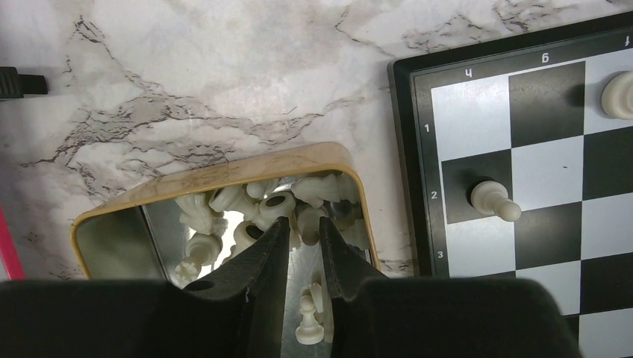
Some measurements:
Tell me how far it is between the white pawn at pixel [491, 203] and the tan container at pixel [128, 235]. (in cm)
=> 17.2 cm.
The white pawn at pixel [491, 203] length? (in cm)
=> 2.1 cm.
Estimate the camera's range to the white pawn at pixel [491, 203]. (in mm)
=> 143 mm.
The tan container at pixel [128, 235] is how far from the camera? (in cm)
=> 15.9 cm.
